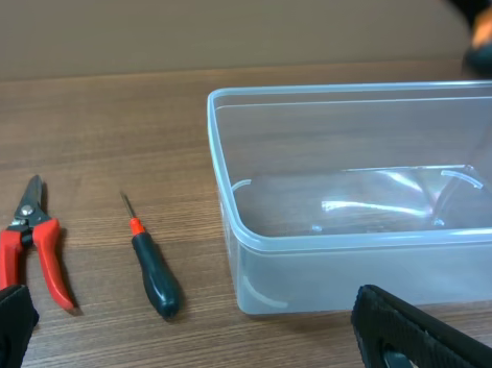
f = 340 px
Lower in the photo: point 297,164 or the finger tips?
the finger tips
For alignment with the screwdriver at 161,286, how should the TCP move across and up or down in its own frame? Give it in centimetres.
left by 2.5; down by 10.6
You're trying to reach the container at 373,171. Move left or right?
right
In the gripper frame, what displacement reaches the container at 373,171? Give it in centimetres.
right by 19.8; down by 8.4; forward by 27.3
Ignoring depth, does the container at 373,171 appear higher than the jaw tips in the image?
yes
